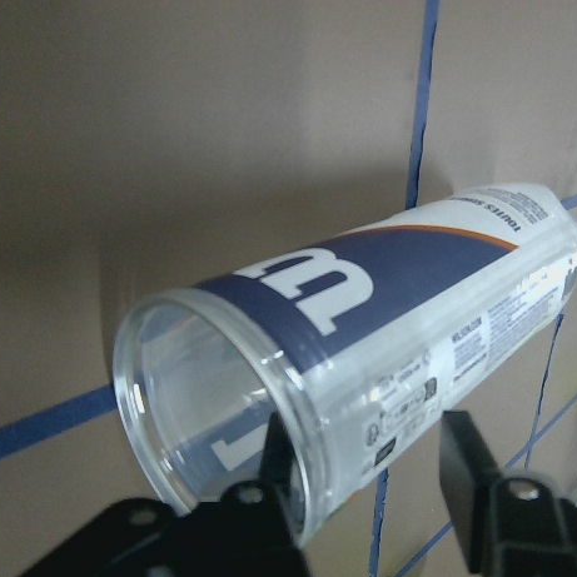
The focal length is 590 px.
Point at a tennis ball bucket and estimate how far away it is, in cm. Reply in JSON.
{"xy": [356, 334], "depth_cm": 15.3}
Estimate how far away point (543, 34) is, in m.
0.325
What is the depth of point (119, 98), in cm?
15.8
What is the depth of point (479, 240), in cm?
20.6
